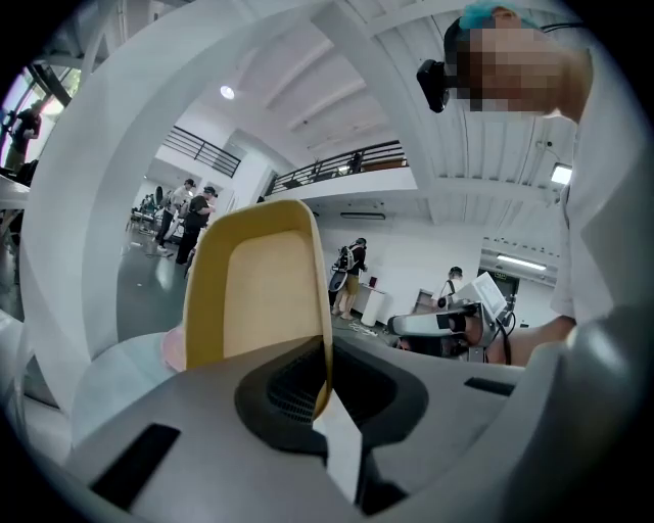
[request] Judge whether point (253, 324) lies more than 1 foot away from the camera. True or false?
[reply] false
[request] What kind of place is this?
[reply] It is a large indoor space with white walls, a white beamed ceiling and an upper level with dark railings.
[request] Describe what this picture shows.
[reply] A fisheye view from a gripper shows a yellow tray-like object held upright in front of it, with a person in a white top close by on the right and several other people in a large white room behind.
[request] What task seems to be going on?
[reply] The gripper seems to be holding or handling a shallow yellow tray.
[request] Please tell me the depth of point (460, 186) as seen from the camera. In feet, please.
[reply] ~5.4 feet
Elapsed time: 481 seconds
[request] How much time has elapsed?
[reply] 481 seconds have elapsed.
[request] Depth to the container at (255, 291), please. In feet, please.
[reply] ~0.5 feet
